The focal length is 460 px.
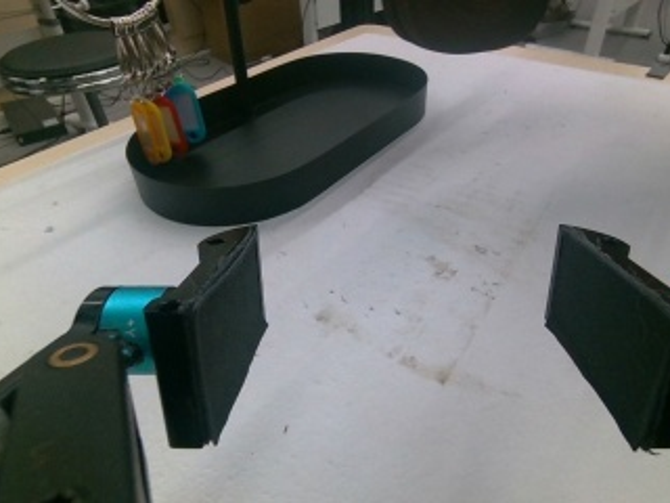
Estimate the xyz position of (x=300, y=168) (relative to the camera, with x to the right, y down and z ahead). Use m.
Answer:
(-0.022, -0.055, 0.305)

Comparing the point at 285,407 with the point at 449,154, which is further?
the point at 449,154

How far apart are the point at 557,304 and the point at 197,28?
9.592 ft

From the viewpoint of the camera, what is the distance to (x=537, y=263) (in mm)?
262

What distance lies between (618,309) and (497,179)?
275 mm

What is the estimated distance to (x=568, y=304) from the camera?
99mm

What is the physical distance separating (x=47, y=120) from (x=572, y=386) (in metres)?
2.206

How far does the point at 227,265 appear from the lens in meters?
0.089

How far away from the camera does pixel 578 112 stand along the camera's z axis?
0.421m

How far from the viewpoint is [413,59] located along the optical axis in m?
0.559

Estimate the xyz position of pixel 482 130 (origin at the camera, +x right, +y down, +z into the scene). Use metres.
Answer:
(0.133, -0.108, 0.399)

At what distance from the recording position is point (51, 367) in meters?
0.067

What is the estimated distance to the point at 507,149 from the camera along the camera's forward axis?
370 mm

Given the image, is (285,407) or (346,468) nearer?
(346,468)

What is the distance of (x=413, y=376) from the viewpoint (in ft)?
0.685

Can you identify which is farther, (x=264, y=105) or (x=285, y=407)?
(x=264, y=105)

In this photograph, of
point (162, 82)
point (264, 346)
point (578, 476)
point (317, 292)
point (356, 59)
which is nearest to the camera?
point (578, 476)

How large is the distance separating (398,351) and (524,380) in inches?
2.34

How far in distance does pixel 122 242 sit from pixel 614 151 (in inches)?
14.96

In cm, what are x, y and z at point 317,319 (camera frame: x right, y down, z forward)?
(-0.9, 3.6, 24.0)

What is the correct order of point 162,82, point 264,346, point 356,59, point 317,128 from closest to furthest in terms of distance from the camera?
point 264,346
point 162,82
point 317,128
point 356,59

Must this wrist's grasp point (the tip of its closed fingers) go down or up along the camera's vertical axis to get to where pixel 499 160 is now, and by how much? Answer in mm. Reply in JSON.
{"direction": "up", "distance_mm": 81}

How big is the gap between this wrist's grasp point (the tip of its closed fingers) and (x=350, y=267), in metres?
0.158

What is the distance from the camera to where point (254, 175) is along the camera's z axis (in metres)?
0.358

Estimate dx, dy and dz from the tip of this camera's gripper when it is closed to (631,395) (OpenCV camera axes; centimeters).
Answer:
(3.4, 1.8, -3.7)

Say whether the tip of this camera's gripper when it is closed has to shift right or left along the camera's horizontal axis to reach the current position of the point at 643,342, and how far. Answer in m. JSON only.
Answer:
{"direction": "right", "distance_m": 0.034}

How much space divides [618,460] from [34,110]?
238.0cm
